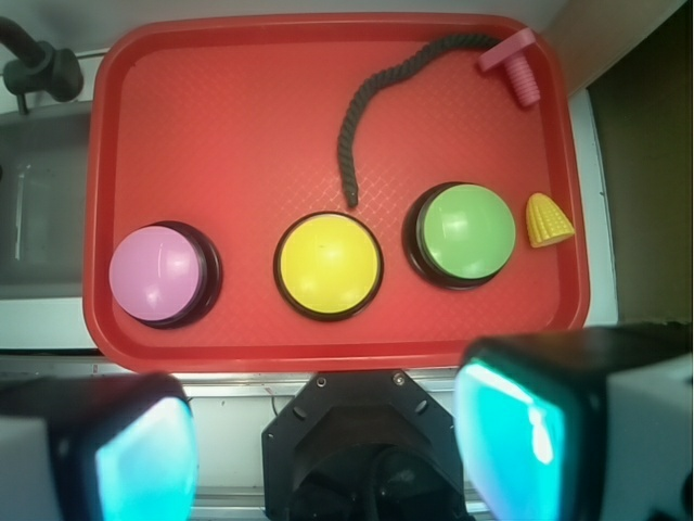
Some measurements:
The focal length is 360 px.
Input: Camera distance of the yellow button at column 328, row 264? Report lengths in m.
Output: 0.252 m.
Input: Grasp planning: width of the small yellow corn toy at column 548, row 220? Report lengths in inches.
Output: Around 1.1 in, I'd say.
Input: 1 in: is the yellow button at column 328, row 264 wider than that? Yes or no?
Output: yes
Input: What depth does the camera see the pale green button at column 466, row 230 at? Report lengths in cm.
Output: I'd say 25.8 cm.
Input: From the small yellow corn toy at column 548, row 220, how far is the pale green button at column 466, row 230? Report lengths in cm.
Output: I get 7.4 cm.
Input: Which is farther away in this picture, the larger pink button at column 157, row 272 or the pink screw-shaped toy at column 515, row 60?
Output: That's the pink screw-shaped toy.
